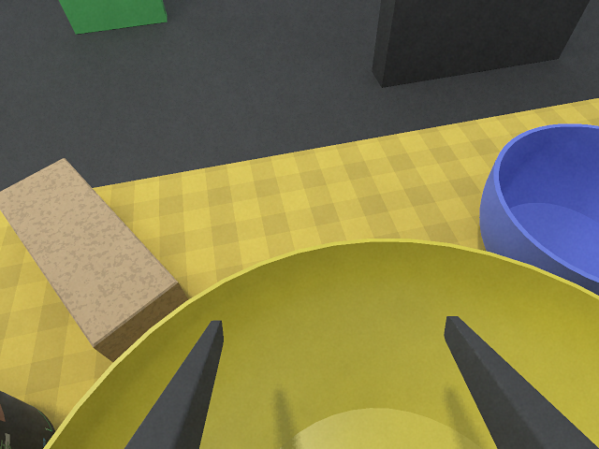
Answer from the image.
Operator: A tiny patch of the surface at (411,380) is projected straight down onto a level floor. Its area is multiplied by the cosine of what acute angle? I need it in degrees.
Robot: 38°
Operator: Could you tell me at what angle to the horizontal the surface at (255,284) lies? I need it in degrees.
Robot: 77°
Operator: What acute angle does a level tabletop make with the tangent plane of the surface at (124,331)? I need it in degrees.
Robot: 90°
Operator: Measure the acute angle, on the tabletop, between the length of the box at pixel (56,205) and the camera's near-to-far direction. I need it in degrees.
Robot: 43°
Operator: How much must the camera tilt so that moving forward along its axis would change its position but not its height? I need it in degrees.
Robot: 53°
